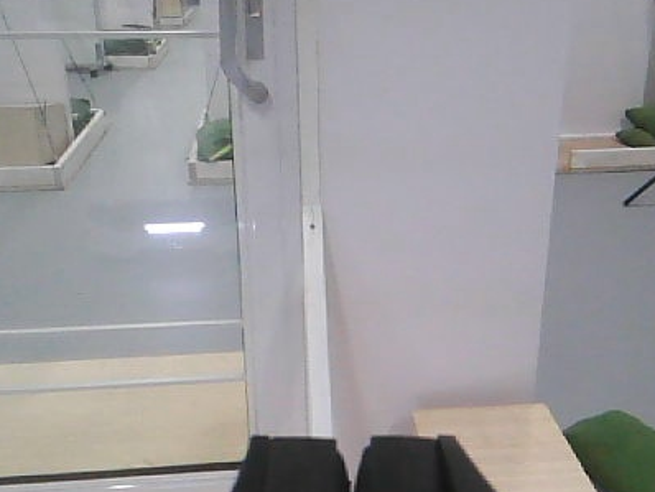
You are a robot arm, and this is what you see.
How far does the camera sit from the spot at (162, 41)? Roughly 1206 mm.
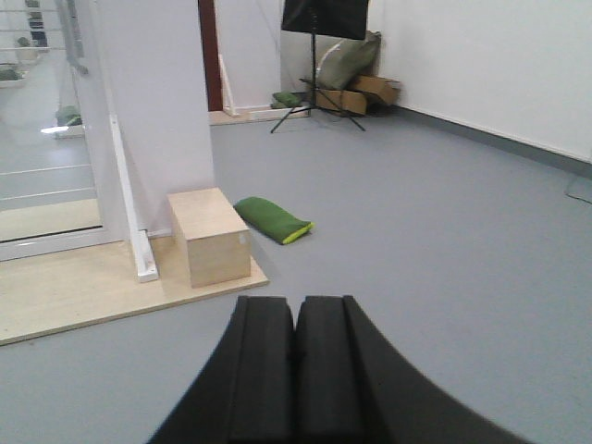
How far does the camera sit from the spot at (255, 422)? Roughly 87 mm.
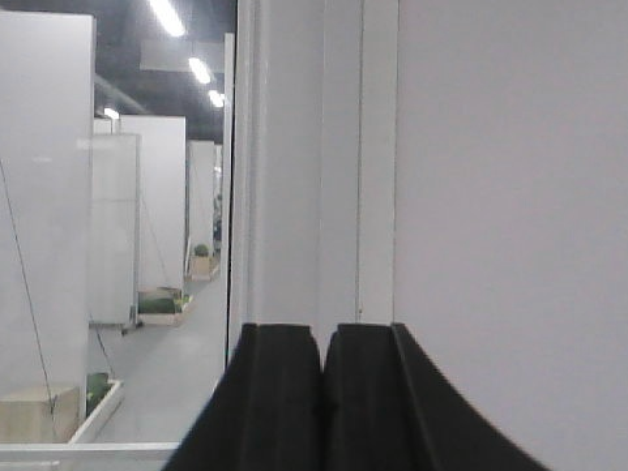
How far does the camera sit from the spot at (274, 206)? Roughly 491 mm.
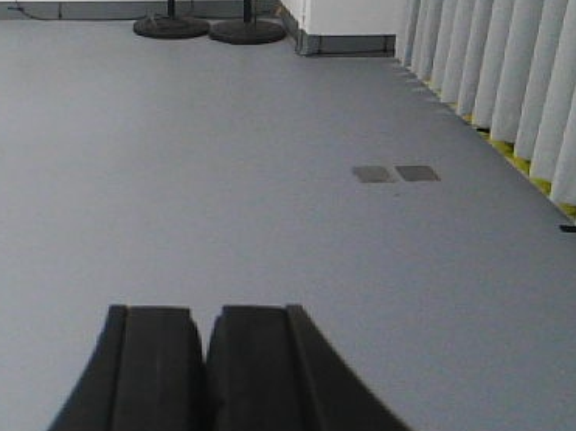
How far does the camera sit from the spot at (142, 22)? Roughly 3863 mm.
